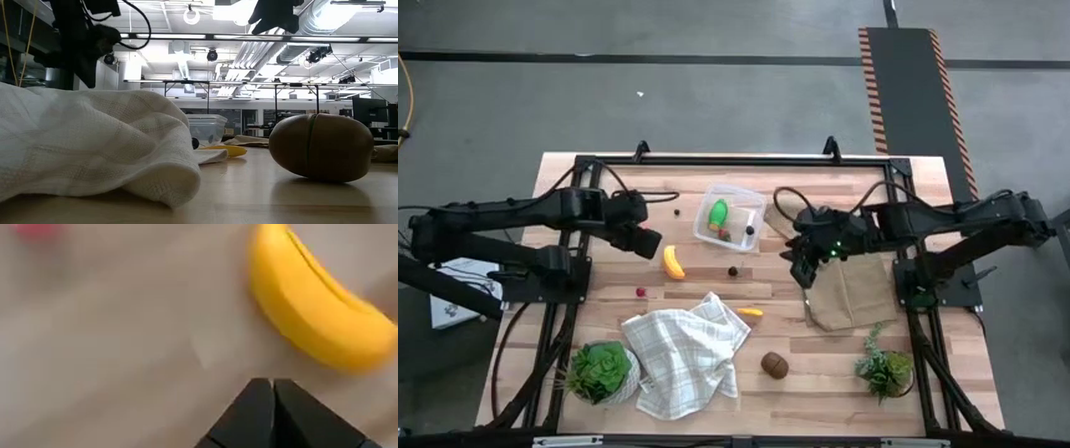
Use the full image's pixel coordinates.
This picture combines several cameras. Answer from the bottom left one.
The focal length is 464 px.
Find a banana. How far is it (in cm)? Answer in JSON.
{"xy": [320, 311], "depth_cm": 21.6}
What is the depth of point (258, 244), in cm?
22.1
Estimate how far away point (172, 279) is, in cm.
23.0
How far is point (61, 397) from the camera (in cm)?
22.5
